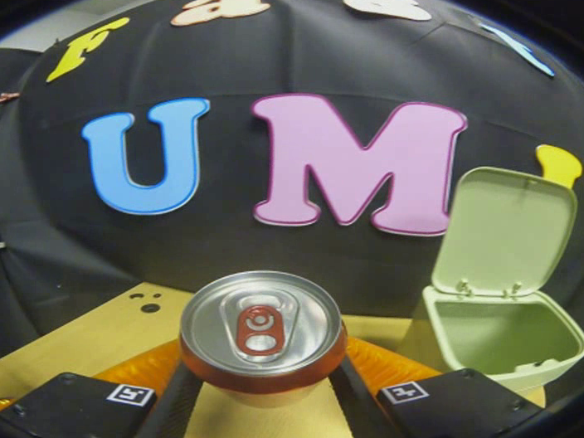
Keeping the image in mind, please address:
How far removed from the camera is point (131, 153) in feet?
1.471

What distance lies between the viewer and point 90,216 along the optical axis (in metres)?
0.492

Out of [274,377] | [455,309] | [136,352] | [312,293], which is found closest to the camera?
[274,377]

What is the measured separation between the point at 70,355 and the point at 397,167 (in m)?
0.802

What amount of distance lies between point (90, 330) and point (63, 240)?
32.1cm

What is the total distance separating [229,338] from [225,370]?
13 millimetres

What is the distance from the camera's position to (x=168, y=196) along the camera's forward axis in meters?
0.493

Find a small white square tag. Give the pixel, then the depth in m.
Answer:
(130, 394), 0.054 m

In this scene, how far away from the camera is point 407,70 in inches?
13.78

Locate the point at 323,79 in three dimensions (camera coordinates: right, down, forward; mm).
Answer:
(61, -269, 383)

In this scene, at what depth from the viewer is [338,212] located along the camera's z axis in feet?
1.549

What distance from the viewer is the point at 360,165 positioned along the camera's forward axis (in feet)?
1.393

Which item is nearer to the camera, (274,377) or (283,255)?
(274,377)

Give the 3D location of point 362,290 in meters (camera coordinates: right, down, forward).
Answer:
(0.166, 0.182, 0.563)

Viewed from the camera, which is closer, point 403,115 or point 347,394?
point 347,394

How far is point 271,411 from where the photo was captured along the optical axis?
332 millimetres

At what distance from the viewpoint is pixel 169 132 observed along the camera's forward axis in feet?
1.418

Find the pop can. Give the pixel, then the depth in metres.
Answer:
(263,332), 0.080 metres

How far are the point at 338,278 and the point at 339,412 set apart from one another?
1.053 ft
